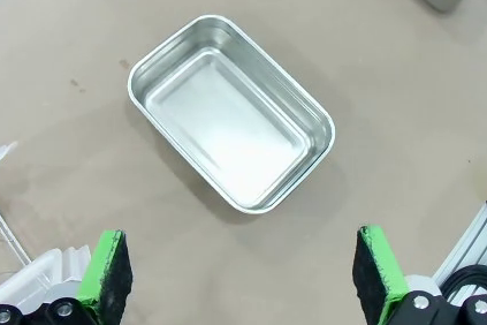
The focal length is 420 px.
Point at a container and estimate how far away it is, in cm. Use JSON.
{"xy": [248, 128], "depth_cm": 43.4}
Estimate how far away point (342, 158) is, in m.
0.434
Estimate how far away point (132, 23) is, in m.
0.459
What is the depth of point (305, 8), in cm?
48.7
